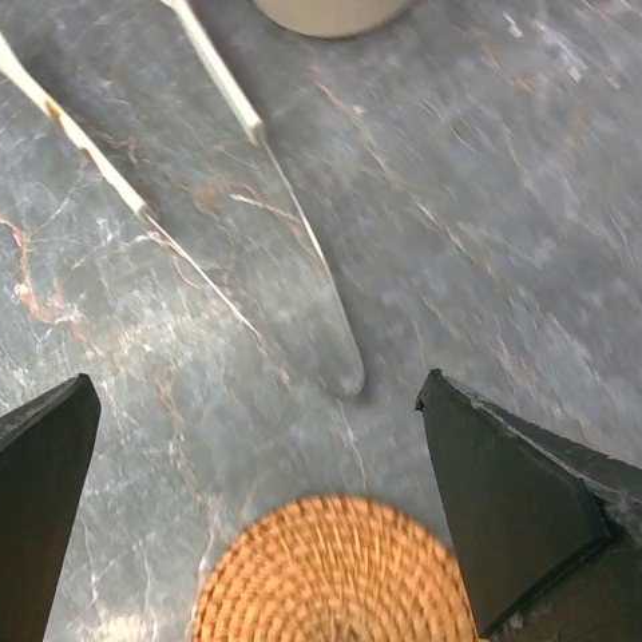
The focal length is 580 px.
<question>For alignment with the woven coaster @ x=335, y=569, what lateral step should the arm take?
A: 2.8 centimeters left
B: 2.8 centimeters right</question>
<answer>B</answer>
